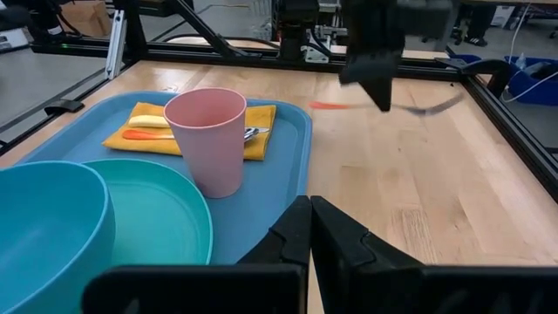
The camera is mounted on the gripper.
relative depth the spot at pixel <486, 151> wrt the spot at pixel <415, 25> (metres) = 0.104
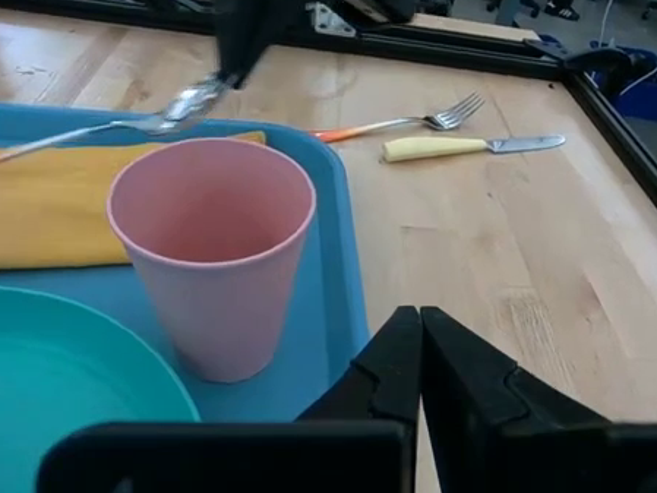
relative depth the spot at pixel <148, 34> wrt the spot at pixel <78, 310> (metres) = 0.314
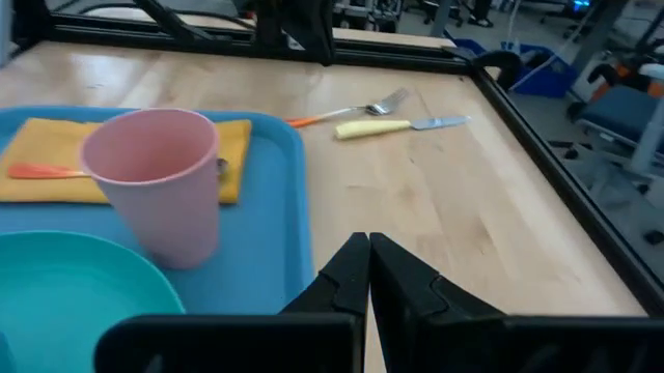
relative depth the spot at pixel <281, 173> wrt the spot at pixel <113, 185> (metres) = 0.176
